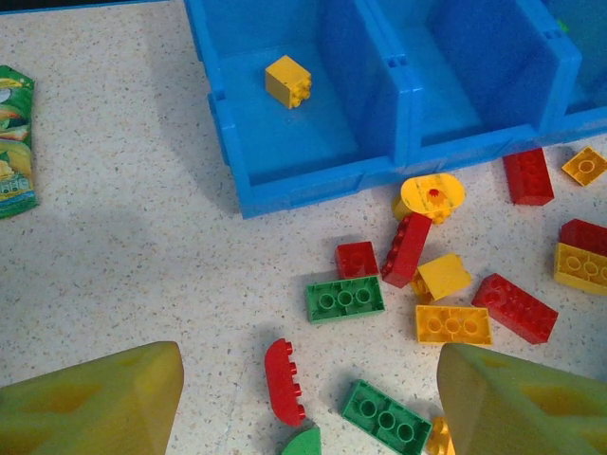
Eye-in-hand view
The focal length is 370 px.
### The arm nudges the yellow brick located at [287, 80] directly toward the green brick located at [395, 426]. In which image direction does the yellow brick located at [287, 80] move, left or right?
right

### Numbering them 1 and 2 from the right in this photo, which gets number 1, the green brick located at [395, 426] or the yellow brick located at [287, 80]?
the green brick

